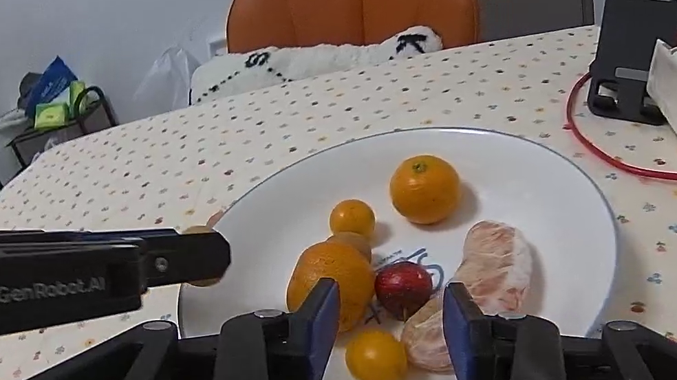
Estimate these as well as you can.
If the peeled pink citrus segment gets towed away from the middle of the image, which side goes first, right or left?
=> right
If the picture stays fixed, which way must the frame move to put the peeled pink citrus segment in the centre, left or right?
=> right
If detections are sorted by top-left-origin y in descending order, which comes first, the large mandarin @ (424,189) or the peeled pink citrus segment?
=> the peeled pink citrus segment
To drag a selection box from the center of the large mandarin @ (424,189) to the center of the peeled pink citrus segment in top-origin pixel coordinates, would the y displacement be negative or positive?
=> positive
